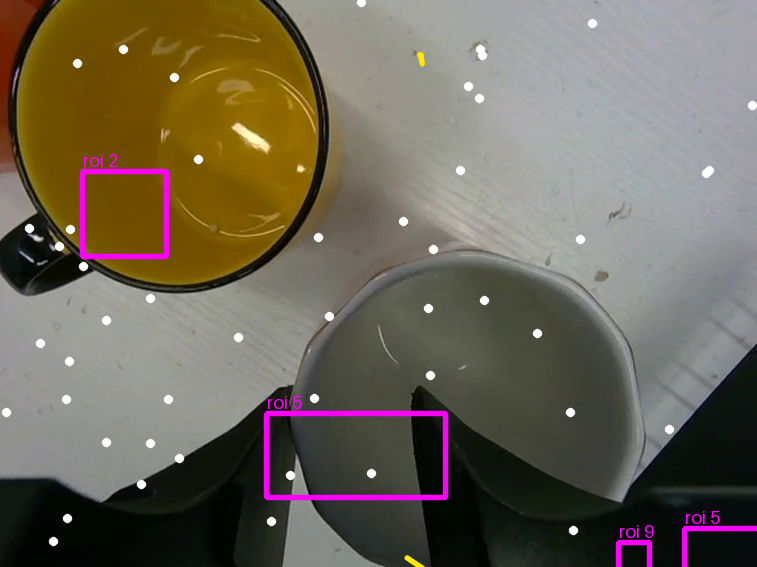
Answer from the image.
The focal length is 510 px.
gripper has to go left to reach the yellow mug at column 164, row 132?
Yep

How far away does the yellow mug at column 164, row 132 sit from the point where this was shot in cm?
About 19.8 cm

